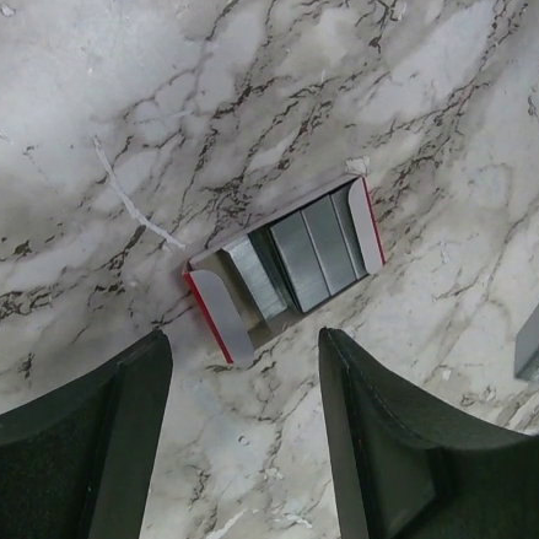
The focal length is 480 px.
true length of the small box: 3 inches
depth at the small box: 6 inches
